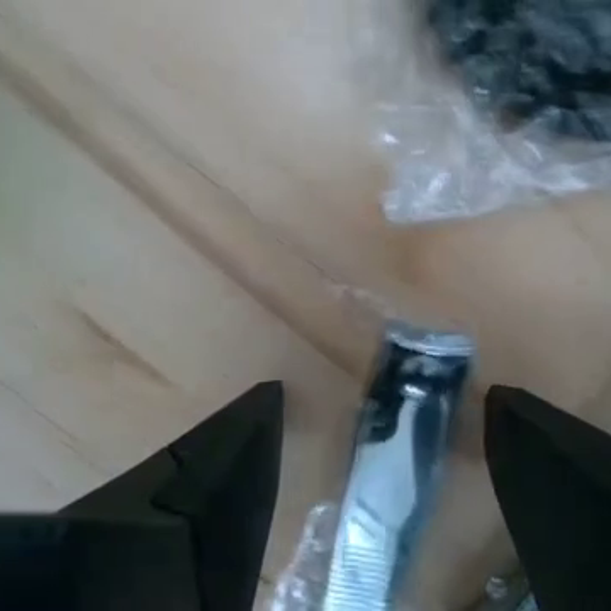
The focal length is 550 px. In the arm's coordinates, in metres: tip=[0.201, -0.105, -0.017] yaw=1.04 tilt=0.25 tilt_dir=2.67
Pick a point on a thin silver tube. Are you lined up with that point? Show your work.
Thin silver tube: at (408, 423)
Spot straight below the gripper: (383, 401)
Error right in the image: about 0.005 m
Error up in the image: about -0.003 m
Image right, in the arm's axes = (cos(yaw), sin(yaw)) = (cos(1.04), sin(1.04)) = (0.506, 0.862)
Image up, in the arm's axes = (-sin(yaw), cos(yaw)) = (-0.862, 0.506)
Move = error right * image right + error up * image up = 0.005 * (0.506, 0.862) + (-0.003) * (-0.862, 0.506) = (0.005, 0.003) m
Target = tip + move = (0.201, -0.105) + (0.005, 0.003) = (0.206, -0.102) m
Distance to move = sqrt(0.005^2 + 0.003^2) = 0.006 m
Lined up (within 0.02 m)? 0.006 < 0.02, so yes
